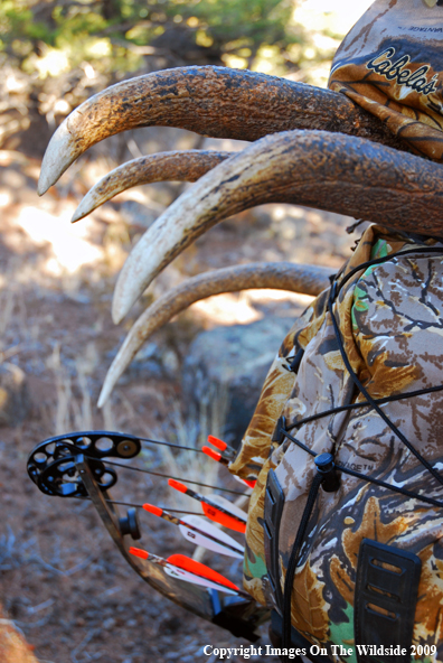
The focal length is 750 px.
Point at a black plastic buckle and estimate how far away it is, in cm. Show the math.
Position in the image: (273, 533)
Opposite edges: (272, 469), (279, 609)
Span in the image = √((279 − 272)² + (609 − 469)²) = 140 px
True span ≈ 12.2 cm
Depth = focal length × true span ÷ span in the image = 750 × 12.2 ÷ 140 = 65.4 cm
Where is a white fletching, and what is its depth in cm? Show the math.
Position in the image: (195, 579)
Opposite edges: (163, 568), (237, 593)
Span in the image = √((237 − 163)² + (593 − 568)²) = 78 px
True span ≈ 8.3 cm
Depth = focal length × true span ÷ span in the image = 750 × 8.3 ÷ 78 = 79.8 cm
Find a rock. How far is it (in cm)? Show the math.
Position in the image: (231, 372)
Opposite edges: (208, 431), (267, 317)
Span in the image = √((267 − 208)² + (431 − 317)²) = 128 px
True span ≈ 26.8 cm
Depth = focal length × true span ÷ span in the image = 750 × 26.8 ÷ 128 = 157.0 cm
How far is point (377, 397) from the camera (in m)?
0.607
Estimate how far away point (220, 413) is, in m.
1.512
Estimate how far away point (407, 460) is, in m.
0.592
